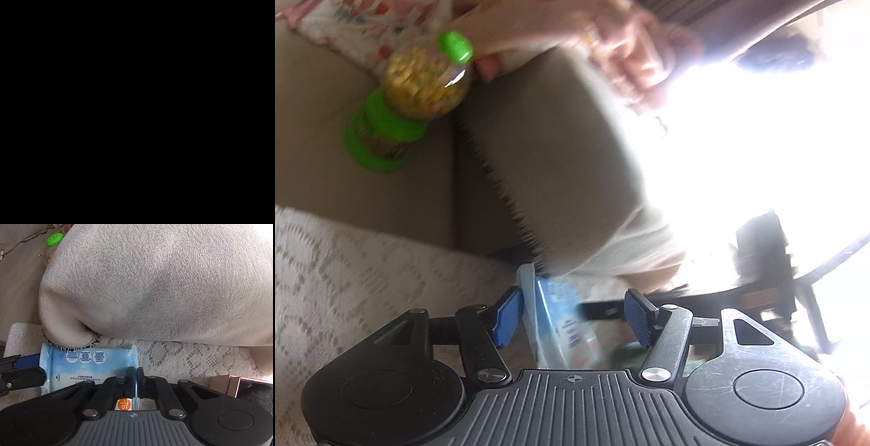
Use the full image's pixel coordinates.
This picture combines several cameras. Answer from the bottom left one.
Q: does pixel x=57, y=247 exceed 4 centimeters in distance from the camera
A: Yep.
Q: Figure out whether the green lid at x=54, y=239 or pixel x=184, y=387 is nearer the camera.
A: Pixel x=184, y=387.
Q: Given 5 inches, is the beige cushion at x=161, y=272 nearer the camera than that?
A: Yep.
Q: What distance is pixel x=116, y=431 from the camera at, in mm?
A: ~46 millimeters.
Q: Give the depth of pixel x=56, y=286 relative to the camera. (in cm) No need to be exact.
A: ~8 centimeters.
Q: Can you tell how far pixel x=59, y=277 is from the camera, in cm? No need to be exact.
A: ~8 centimeters.
